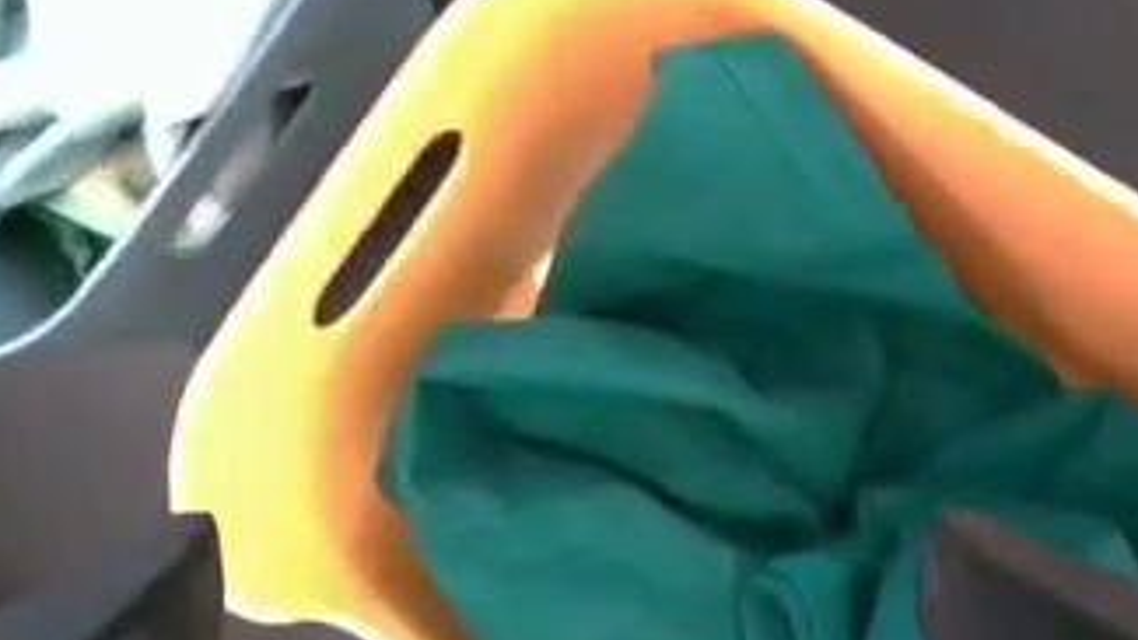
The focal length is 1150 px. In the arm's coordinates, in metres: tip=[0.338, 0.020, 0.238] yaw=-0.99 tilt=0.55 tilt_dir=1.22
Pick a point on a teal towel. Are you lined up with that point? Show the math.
Teal towel: pixel (723, 578)
Spot straight below the gripper: (803, 509)
Error right in the picture: about -0.019 m
Error up in the picture: about -0.018 m
Picture right, in the arm's axes = (cos(yaw), sin(yaw)) = (cos(-0.99), sin(-0.99)) = (0.549, -0.836)
Picture up, in the arm's axes = (-sin(yaw), cos(yaw)) = (0.836, 0.549)
Move = error right * picture right + error up * picture up = -0.019 * (0.549, -0.836) + (-0.018) * (0.836, 0.549) = (-0.025, 0.006) m
New position = tip + move = (0.338, 0.020) + (-0.025, 0.006) = (0.313, 0.026) m
Length of the move = sqrt((-0.025)^2 + 0.006^2) = 0.026 m
Lined up (within 0.02 m)? 0.026 >= 0.02, so no
